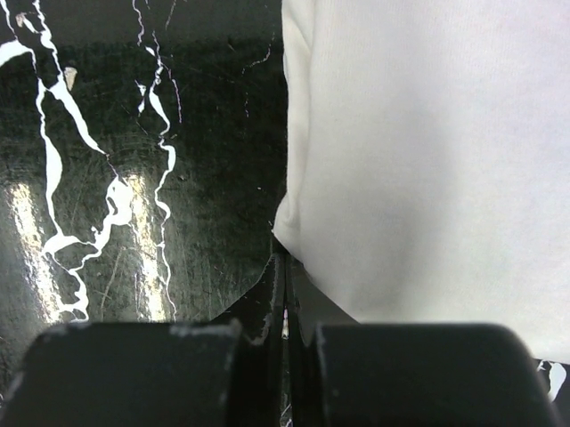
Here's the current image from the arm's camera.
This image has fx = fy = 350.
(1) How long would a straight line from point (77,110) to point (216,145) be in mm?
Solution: 54
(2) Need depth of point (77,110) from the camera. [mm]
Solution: 131
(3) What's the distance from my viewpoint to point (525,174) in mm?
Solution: 127
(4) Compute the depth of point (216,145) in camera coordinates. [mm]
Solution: 136
